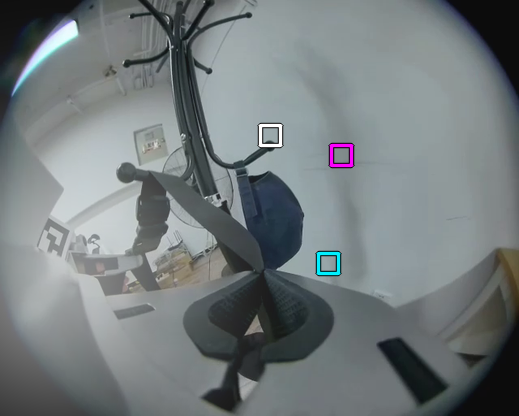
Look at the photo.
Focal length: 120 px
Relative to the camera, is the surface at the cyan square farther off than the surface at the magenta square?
yes
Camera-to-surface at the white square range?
That's 601mm.
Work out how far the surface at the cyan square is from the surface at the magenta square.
Around 528mm.
